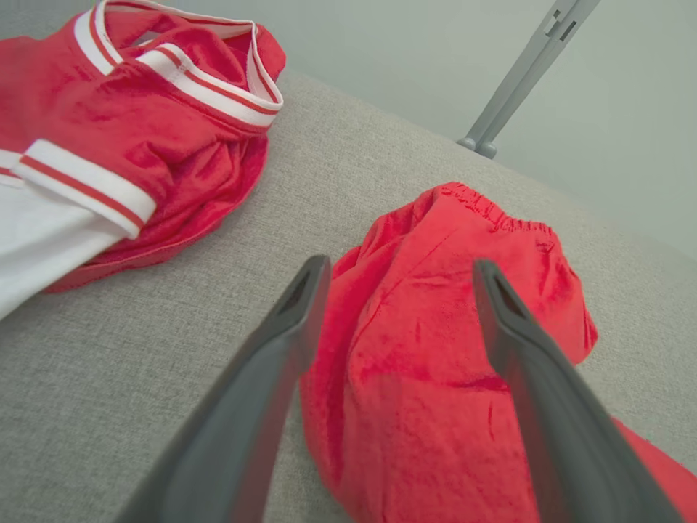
The shorts @ 435,349 lies at roughly 14.8 centimeters from the camera.
A straight line from point 423,260 to the shorts @ 435,349 would be 4.3 centimeters long.
Point 158,26 appears at a camera distance of 22.4 centimeters.
